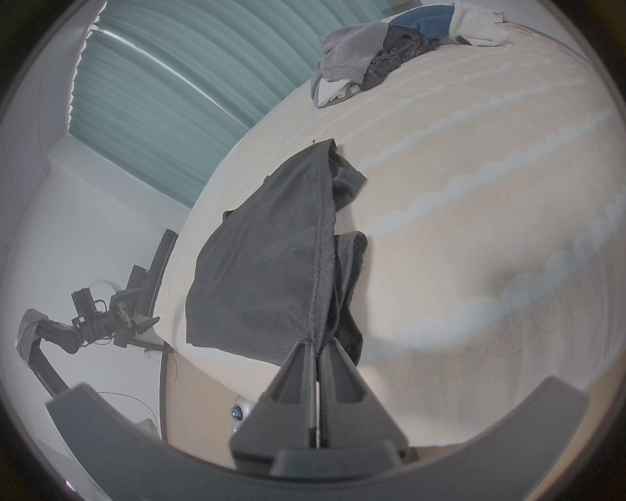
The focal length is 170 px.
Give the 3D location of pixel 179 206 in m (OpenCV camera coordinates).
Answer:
(-1.988, -0.673, 2.088)

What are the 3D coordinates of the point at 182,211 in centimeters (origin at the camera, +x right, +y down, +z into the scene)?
(-194.6, -59.4, 211.2)

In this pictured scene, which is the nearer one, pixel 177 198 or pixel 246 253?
pixel 246 253

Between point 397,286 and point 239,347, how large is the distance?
0.490ft

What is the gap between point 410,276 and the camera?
0.091m

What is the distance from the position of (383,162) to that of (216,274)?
25.0 cm

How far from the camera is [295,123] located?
1.220 ft

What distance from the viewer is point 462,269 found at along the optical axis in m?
0.073

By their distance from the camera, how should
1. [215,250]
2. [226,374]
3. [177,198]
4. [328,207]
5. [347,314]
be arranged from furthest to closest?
[177,198], [215,250], [226,374], [328,207], [347,314]

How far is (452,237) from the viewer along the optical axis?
0.272 feet

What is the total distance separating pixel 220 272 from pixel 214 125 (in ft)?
6.036

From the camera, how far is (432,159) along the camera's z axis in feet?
0.358

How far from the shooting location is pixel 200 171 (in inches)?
67.91

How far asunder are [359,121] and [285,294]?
0.242 meters

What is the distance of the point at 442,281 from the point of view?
0.258ft

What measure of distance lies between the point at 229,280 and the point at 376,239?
0.171m

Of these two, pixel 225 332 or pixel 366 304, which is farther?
pixel 225 332

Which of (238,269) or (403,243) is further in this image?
(238,269)

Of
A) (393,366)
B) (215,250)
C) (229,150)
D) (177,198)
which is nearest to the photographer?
(393,366)

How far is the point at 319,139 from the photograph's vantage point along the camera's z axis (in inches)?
9.55

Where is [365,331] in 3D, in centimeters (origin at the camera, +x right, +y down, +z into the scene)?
(3.2, 4.8, 9.3)

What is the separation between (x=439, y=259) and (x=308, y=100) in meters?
0.617

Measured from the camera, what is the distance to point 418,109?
5.39 inches
